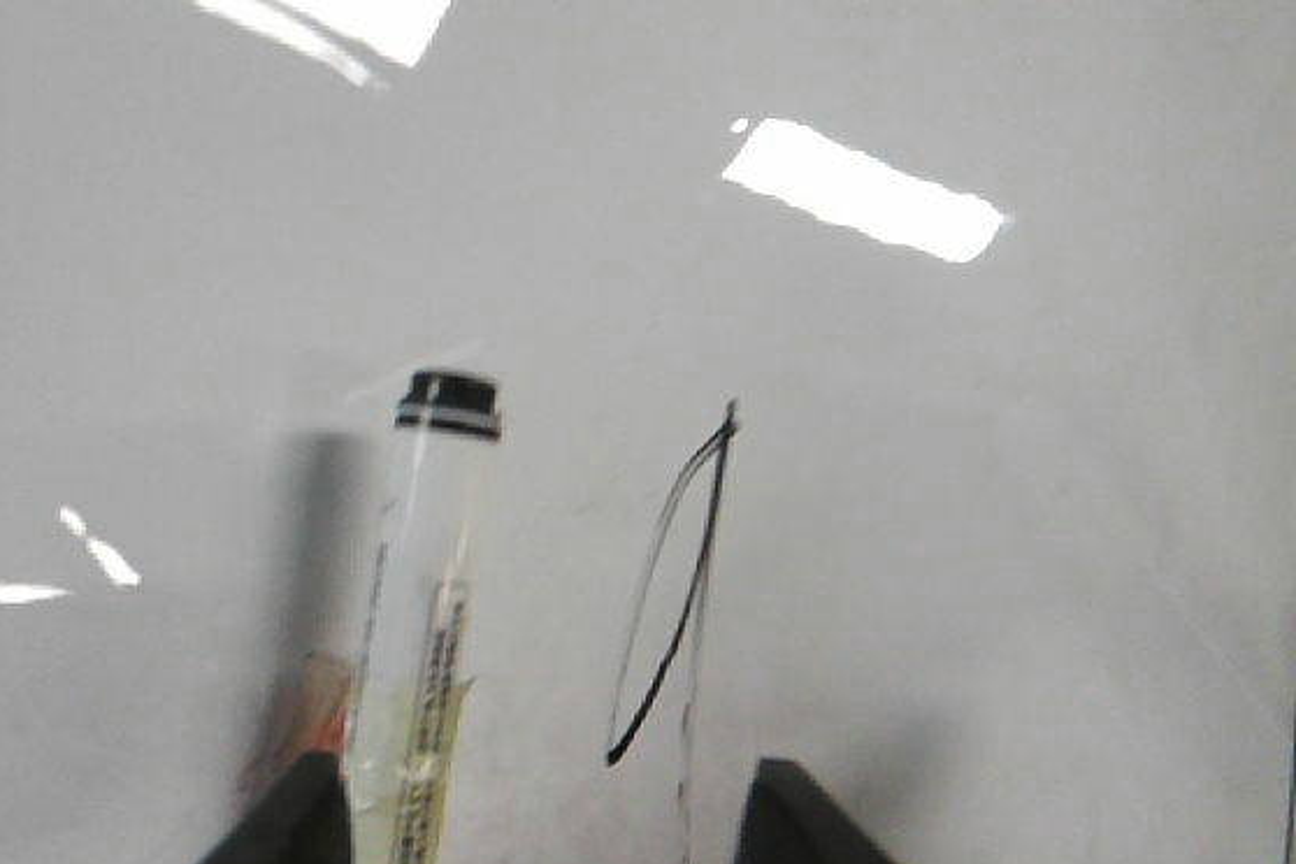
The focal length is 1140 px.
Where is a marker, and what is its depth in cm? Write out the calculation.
Pixel: (447, 428)
Opposite edges: (349, 737), (452, 753)
Span in the image = sqrt((452 - 349)^2 + (753 - 737)^2) = 104 px
Actual span: about 1.5 cm
Depth = focal length * actual span / span in the image = 1140 * 1.5 / 104 = 16.4 cm
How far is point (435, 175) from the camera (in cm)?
19.2
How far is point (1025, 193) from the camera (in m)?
0.321
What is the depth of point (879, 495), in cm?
28.9
